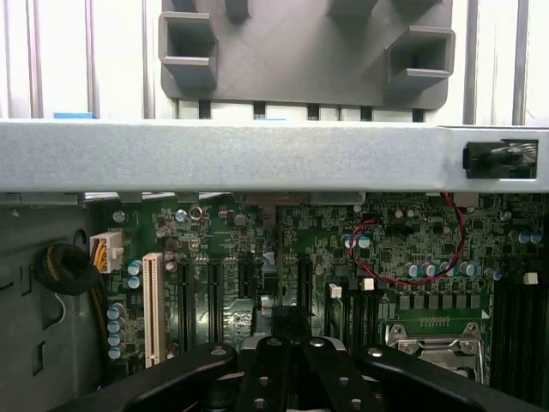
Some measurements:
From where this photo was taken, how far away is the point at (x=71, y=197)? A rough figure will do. 12 centimetres
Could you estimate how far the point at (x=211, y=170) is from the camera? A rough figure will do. 8 centimetres
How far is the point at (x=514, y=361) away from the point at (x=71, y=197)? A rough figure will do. 30 centimetres
